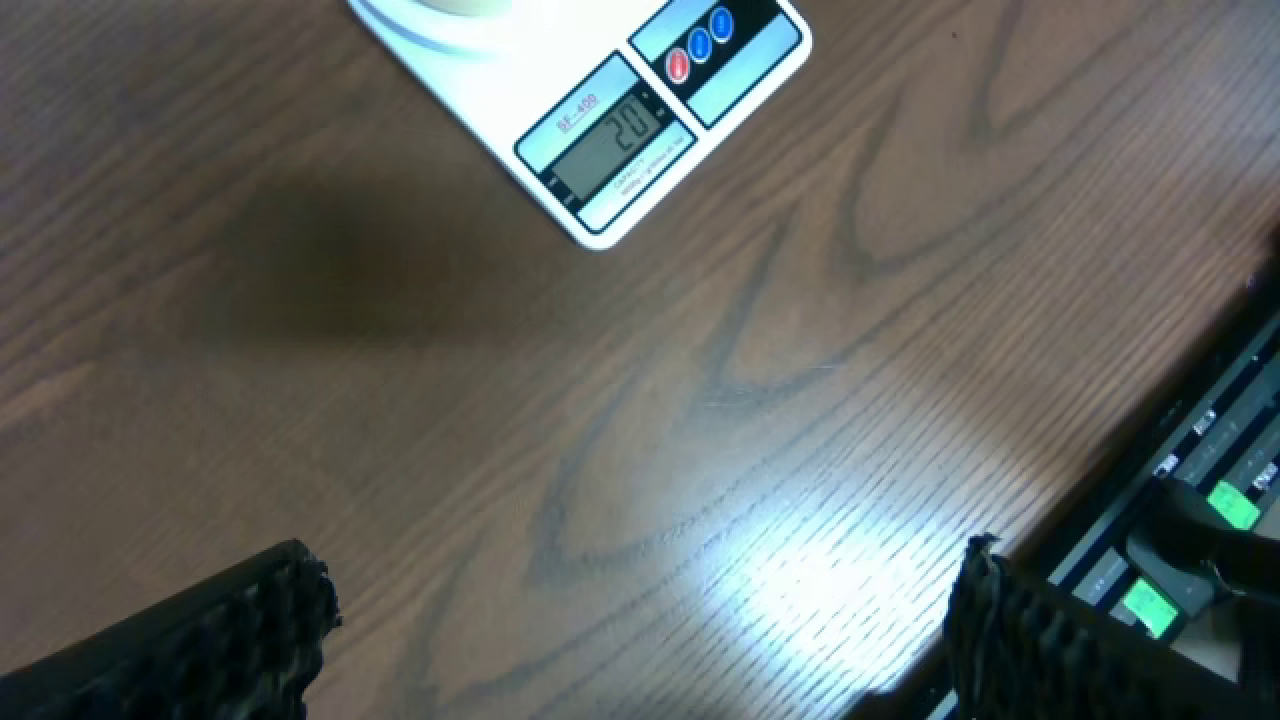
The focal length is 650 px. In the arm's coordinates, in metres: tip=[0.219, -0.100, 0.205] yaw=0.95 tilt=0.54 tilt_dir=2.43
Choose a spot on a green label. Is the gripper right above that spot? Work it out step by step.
Green label: at (1145, 601)
Spot straight below the gripper: (616, 467)
Offset right in the picture ≈ 0.254 m
Offset up in the picture ≈ -0.061 m
Picture right, in the arm's axes = (cos(yaw), sin(yaw)) = (cos(0.95), sin(0.95)) = (0.582, 0.813)
Picture up, in the arm's axes = (-sin(yaw), cos(yaw)) = (-0.813, 0.582)
Move = offset right · picture right + offset up · picture up = 0.254 · (0.582, 0.813) + (-0.061) · (-0.813, 0.582) = (0.197, 0.171) m
Target = tip + move = (0.219, -0.100) + (0.197, 0.171) = (0.416, 0.071) m
Length of the move = √(0.197² + 0.171²) = 0.261 m
Lined up (within 0.02 m)? 0.261 ≥ 0.02, so no
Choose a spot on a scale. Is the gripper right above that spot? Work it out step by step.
Scale: at (603, 89)
Spot straight below the gripper: (616, 467)
Offset right in the picture ≈ -0.011 m
Offset up in the picture ≈ 0.173 m
Picture right, in the arm's axes = (cos(yaw), sin(yaw)) = (cos(0.95), sin(0.95)) = (0.582, 0.813)
Picture up, in the arm's axes = (-sin(yaw), cos(yaw)) = (-0.813, 0.582)
Move = offset right · picture right + offset up · picture up = -0.011 · (0.582, 0.813) + 0.173 · (-0.813, 0.582) = (-0.147, 0.092) m
Target = tip + move = (0.219, -0.100) + (-0.147, 0.092) = (0.072, -0.008) m
Length of the move = √((-0.147)² + 0.092²) = 0.173 m
Lined up (within 0.02 m)? 0.173 ≥ 0.02, so no
